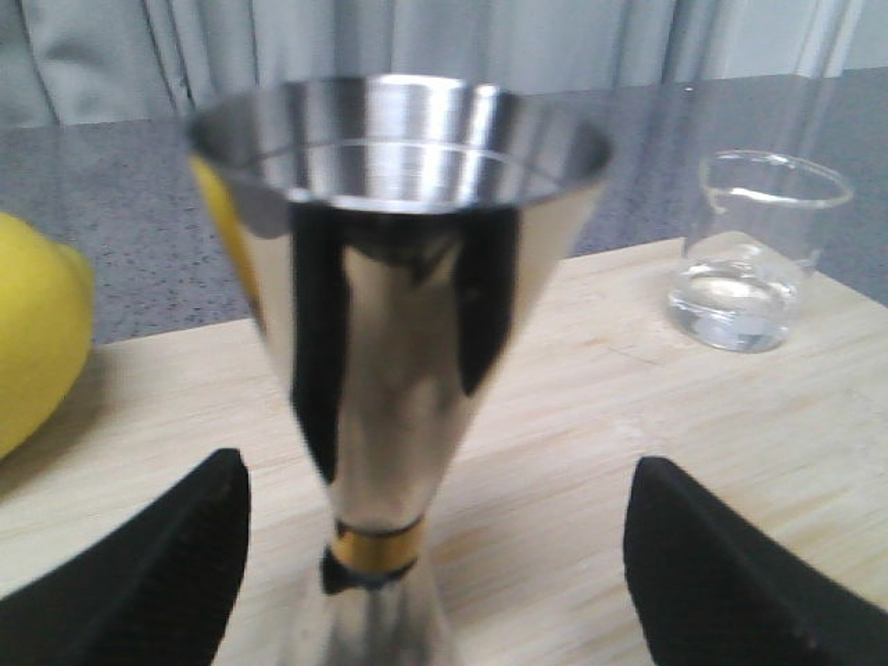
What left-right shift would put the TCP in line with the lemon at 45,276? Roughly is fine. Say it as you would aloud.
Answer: Left ninety-five millimetres.
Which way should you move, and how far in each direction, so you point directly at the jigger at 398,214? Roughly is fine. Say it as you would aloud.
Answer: Left four millimetres, then up fifty-eight millimetres.
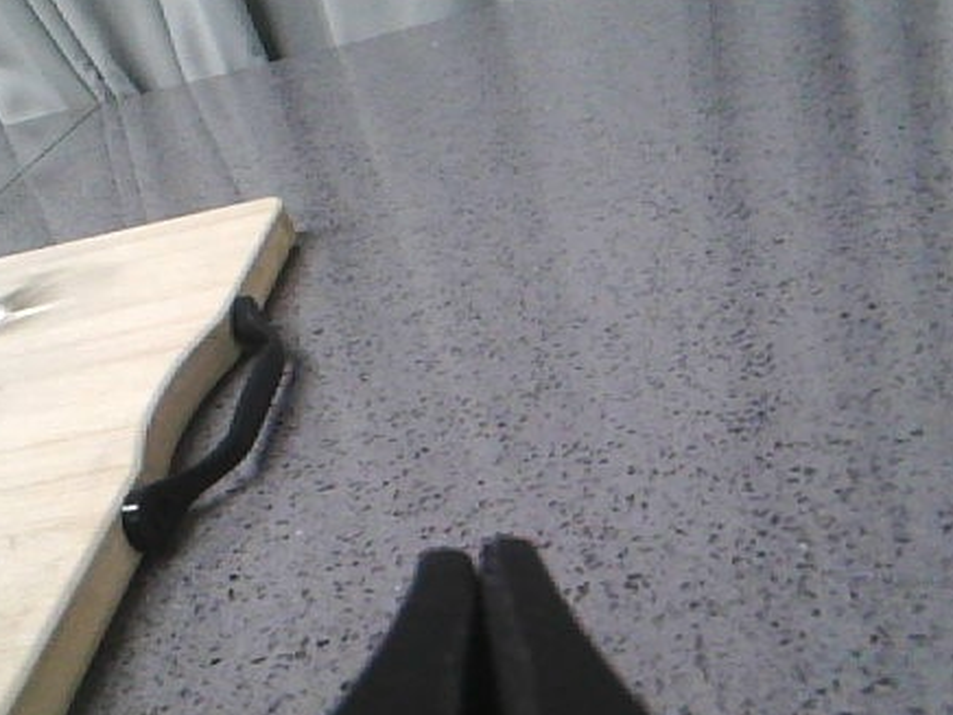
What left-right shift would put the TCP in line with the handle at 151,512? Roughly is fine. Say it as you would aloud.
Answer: Left seventy-six millimetres.
